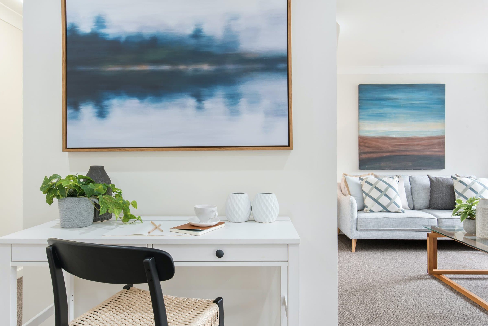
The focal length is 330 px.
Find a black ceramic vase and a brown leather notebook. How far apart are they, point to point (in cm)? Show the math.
Black ceramic vase: pixel (99, 179), depth ≈ 144.1 cm
Brown leather notebook: pixel (196, 229), depth ≈ 123.5 cm
Gap in the image plane ≈ 48.5 cm
Depth gap = 144.1 - 123.5 = 20.6 cm
Distance = √(gap in the image plane² + depth gap²) = √(48.5² + 20.6²) = 52.7 cm
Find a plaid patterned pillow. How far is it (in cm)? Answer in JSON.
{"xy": [381, 194], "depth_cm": 308.6}
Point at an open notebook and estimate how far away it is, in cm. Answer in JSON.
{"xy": [142, 230], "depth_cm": 127.9}
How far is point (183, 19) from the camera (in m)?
1.535
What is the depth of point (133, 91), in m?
1.539
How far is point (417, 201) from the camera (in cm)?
329.0
